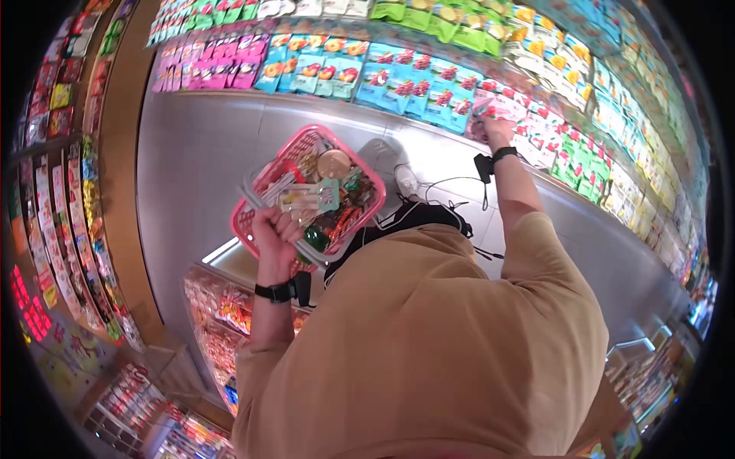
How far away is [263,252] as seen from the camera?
1.309 feet

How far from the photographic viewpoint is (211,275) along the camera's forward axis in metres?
1.029

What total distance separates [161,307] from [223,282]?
2104 millimetres

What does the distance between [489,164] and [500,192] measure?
0.113 m

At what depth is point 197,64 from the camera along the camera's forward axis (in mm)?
628

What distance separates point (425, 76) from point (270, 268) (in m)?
0.636

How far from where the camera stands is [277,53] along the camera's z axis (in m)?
0.594

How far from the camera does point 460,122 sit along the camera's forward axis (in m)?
0.616

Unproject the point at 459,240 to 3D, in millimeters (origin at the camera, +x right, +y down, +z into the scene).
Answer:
(217, 51, 510)

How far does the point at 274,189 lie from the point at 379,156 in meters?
0.850

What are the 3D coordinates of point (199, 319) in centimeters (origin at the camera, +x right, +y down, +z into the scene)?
(-97.6, 59.2, 103.3)

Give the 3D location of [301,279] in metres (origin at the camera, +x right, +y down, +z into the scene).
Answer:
(-0.123, 0.119, 0.436)

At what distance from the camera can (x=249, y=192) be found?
43.2 centimetres

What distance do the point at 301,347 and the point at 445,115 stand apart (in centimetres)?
65.9

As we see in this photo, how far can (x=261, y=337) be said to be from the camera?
36.3 centimetres

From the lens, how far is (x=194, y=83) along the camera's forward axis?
2.081 ft

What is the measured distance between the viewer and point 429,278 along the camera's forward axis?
0.304 meters

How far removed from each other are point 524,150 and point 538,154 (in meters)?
0.072
